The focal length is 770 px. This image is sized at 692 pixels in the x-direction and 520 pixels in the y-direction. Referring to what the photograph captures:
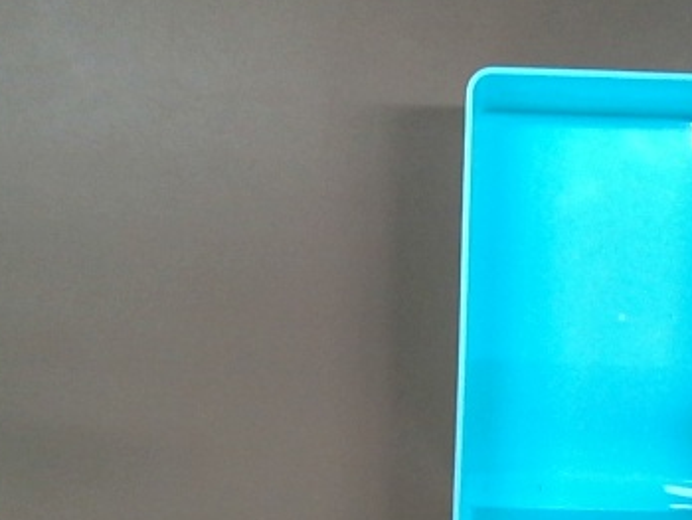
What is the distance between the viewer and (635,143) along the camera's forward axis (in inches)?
20.54

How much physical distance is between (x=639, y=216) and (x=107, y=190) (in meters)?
0.377

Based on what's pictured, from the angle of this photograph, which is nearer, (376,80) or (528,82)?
(528,82)

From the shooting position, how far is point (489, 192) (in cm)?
53.8

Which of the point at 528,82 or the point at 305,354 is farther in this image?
the point at 305,354

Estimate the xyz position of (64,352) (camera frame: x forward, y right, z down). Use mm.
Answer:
(587, -204, 69)

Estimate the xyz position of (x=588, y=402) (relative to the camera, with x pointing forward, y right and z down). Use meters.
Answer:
(0.541, 0.178, 0.104)

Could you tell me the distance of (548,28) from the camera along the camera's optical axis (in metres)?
0.522

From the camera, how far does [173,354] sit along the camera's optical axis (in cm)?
57.7

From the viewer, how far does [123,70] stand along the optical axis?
563mm

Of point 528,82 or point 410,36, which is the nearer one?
point 528,82

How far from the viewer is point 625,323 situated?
532 mm

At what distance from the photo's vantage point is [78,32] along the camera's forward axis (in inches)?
22.21

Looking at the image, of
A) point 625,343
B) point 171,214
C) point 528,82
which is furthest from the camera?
point 171,214

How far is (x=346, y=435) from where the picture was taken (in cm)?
56.5

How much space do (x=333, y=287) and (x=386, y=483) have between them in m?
0.152

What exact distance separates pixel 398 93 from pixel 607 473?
0.316m

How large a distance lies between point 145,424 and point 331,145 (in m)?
0.248

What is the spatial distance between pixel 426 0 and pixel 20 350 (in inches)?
15.12

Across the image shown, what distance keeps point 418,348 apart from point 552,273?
0.365 feet

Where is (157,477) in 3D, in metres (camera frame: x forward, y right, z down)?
(0.587, -0.141, 0.164)

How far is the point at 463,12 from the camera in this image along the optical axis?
20.83 inches

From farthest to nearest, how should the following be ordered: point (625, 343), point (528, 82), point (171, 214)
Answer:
1. point (171, 214)
2. point (625, 343)
3. point (528, 82)
